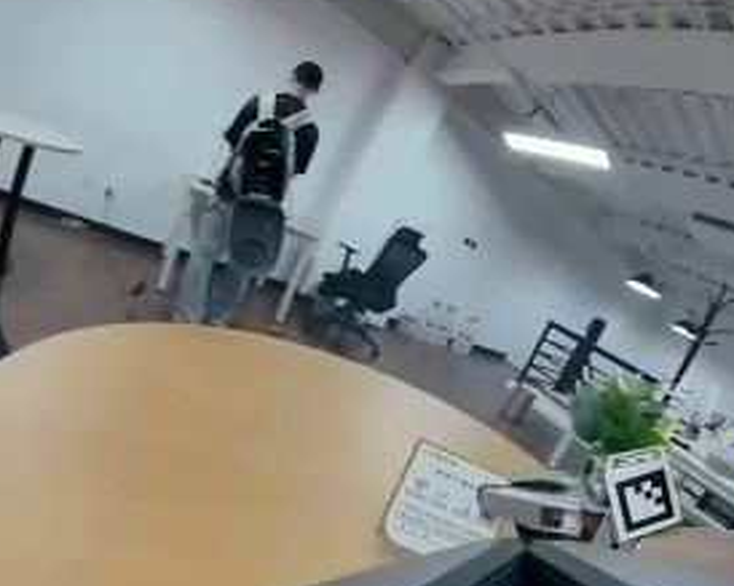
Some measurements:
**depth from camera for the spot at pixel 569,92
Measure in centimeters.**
About 328 cm.

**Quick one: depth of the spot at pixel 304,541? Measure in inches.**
About 16 in.

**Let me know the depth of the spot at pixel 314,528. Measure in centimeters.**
About 44 cm.

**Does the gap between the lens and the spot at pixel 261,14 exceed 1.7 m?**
Yes.

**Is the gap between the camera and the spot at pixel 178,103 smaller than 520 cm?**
Yes.

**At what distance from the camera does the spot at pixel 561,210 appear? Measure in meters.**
About 4.87 m.

